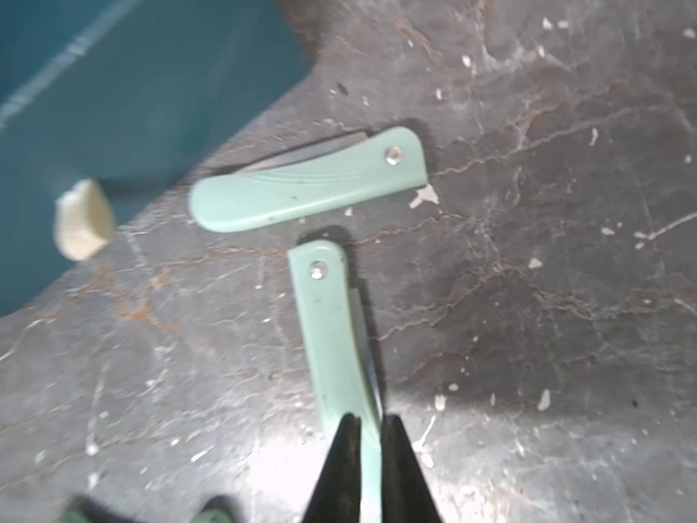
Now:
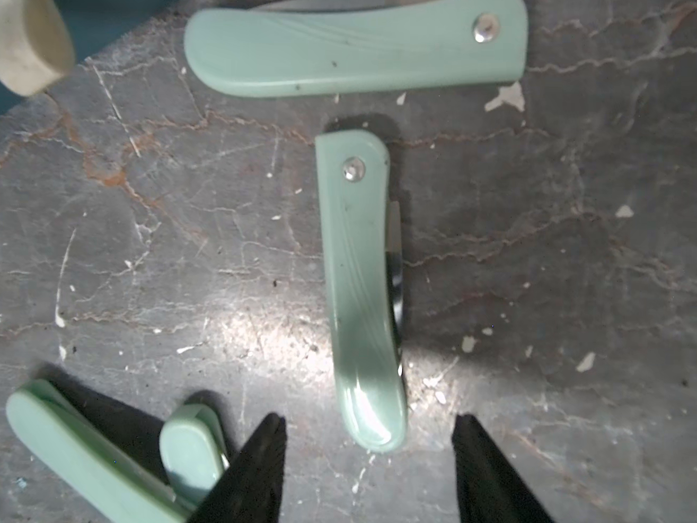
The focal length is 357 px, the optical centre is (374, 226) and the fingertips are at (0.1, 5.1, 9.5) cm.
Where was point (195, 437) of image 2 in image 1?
out of view
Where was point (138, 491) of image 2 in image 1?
out of view
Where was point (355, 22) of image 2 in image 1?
[305, 168]
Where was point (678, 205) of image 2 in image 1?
[574, 250]
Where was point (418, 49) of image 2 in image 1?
[351, 176]
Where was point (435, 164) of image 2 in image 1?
[382, 254]
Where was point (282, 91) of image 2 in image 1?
[261, 223]
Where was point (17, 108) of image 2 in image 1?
[69, 271]
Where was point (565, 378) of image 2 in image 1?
[531, 419]
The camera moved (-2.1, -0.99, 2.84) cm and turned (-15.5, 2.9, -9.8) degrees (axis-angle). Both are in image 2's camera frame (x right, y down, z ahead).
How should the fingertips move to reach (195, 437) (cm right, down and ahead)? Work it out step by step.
Same point in image 1: out of view, so can't triangulate
Depth by eye ≈ 12.7 cm
Right of the camera ≈ -6.4 cm
Down from the camera ≈ 7.0 cm
Offset = (right, down, depth) - fingertips = (-6.4, 7.0, 12.7) - (0.1, 5.1, 9.5) = (-6.5, 1.9, 3.2) cm
Between the fingers? no
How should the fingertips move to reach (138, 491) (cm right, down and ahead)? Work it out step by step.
Same point in image 1: out of view, so can't triangulate
Depth by eye ≈ 13.0 cm
Right of the camera ≈ -8.6 cm
Down from the camera ≈ 9.0 cm
Offset = (right, down, depth) - fingertips = (-8.6, 9.0, 13.0) - (0.1, 5.1, 9.5) = (-8.7, 3.9, 3.5) cm
Between the fingers? no
